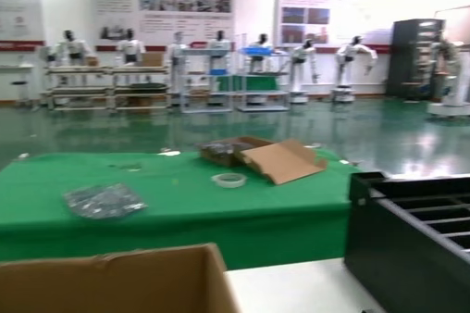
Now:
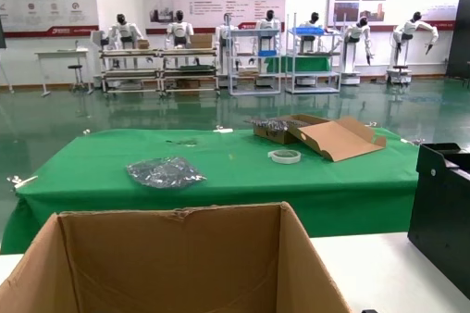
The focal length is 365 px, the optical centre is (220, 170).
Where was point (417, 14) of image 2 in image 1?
[357, 38]
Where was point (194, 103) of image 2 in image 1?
[146, 121]
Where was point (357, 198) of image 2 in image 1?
[298, 222]
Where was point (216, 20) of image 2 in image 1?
[167, 39]
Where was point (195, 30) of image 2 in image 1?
[146, 48]
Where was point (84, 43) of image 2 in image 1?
[29, 59]
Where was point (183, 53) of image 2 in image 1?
[134, 70]
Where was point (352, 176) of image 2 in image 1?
[294, 199]
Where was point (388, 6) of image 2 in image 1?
[330, 29]
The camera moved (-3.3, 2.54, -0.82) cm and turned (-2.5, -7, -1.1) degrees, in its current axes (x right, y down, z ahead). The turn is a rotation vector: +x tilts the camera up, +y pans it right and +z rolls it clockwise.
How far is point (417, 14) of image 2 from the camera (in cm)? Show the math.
In image 1: (357, 38)
Lens distortion: small
Corrected for the turn = (357, 38) rotated by (2.5, 7, 1.1) degrees = (417, 15)
Parallax in y = 15 − 14 = 1 px, too small to triangulate
Estimated depth ≈ 646.9 cm
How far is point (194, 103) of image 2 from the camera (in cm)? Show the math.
In image 1: (146, 121)
Lens distortion: small
Corrected for the turn = (146, 121) rotated by (2.5, 7, 1.1) degrees = (192, 105)
Parallax in x = 192 − 194 = -2 px, too small to triangulate
Estimated depth ≈ 588.0 cm
